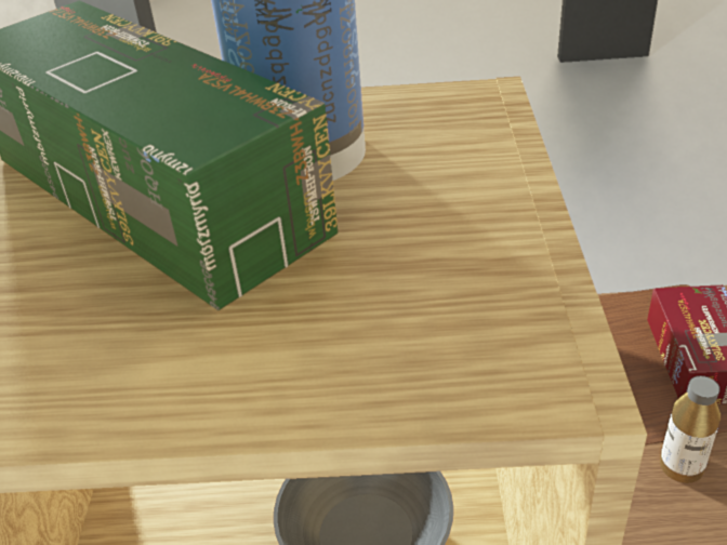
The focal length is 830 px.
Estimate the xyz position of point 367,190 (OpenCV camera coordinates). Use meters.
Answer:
(0.002, -0.041, 0.421)

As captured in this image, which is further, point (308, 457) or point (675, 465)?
point (675, 465)

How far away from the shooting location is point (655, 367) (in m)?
1.094

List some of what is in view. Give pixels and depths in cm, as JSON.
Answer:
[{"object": "bottle", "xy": [691, 431], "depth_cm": 90.1}, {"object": "box", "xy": [705, 342], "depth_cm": 104.0}]

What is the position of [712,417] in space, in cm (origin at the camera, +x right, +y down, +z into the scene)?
(37.5, 15.7, 89.3)

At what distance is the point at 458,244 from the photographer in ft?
1.252

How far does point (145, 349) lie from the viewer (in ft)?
1.116

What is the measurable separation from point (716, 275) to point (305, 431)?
6.875 feet

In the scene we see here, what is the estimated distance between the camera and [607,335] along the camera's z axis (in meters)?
0.329

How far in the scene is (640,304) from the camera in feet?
3.906

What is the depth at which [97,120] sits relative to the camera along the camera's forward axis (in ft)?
1.145

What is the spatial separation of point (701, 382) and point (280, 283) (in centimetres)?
67.0

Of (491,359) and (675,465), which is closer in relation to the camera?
(491,359)

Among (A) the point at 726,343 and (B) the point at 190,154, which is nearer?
(B) the point at 190,154

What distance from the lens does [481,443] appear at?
29.3cm

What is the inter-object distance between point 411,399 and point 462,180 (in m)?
0.151

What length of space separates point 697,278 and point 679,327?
119.7 centimetres

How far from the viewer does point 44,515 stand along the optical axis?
1.793ft
